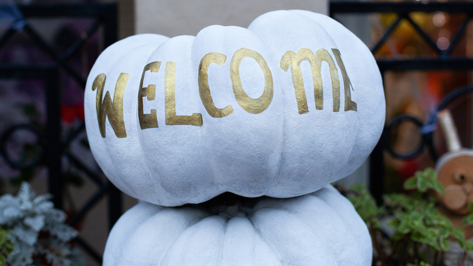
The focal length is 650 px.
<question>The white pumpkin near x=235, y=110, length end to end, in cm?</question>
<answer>approximately 35 cm</answer>
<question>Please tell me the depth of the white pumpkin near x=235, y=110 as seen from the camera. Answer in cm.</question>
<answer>approximately 72 cm</answer>
